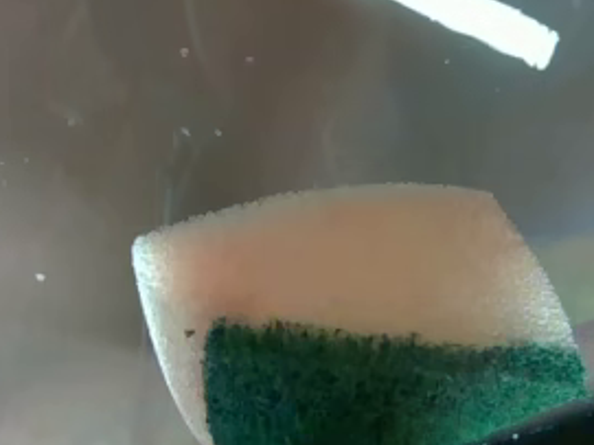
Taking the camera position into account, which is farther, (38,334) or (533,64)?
(38,334)

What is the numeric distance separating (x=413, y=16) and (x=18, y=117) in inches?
2.97

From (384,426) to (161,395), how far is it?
11.0 cm

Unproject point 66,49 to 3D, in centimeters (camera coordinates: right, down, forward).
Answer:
(-4.1, -3.1, 12.8)

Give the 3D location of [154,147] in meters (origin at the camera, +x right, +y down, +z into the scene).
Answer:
(-0.028, -0.014, 0.140)

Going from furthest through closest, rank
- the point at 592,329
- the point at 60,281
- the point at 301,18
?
the point at 592,329, the point at 60,281, the point at 301,18

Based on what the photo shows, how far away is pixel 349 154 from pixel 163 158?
0.04m

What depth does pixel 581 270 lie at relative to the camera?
0.17 meters

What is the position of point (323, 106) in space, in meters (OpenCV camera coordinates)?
(0.005, -0.022, 0.139)

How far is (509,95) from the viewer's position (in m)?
0.14

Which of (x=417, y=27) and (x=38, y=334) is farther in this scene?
(x=38, y=334)

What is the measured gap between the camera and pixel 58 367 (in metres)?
0.17

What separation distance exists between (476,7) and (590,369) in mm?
104

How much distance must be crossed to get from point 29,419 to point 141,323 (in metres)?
0.04

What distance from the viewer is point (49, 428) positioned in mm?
180

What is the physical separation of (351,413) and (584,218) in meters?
0.10

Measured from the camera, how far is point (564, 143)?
147 millimetres

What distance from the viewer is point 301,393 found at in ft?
0.26

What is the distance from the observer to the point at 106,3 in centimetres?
12.5

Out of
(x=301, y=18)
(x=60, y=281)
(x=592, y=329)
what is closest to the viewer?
(x=301, y=18)

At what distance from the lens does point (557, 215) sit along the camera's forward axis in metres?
0.16

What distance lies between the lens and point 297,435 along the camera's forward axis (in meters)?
0.08

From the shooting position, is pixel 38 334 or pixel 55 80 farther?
pixel 38 334
